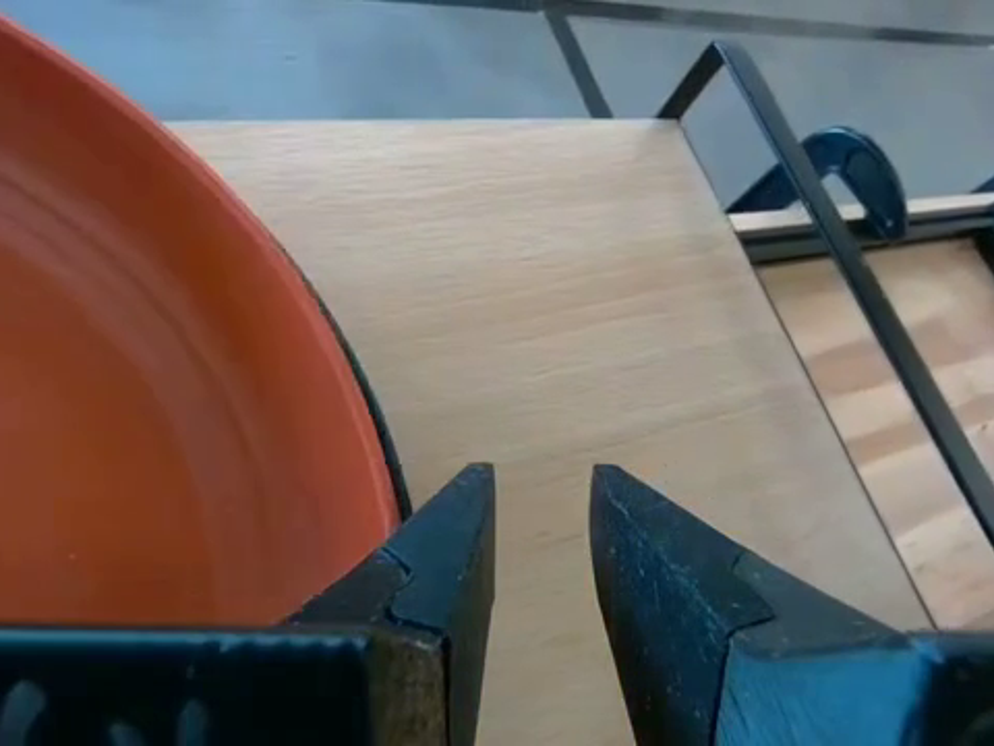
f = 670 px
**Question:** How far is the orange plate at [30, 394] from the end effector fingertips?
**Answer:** 10.4 centimetres

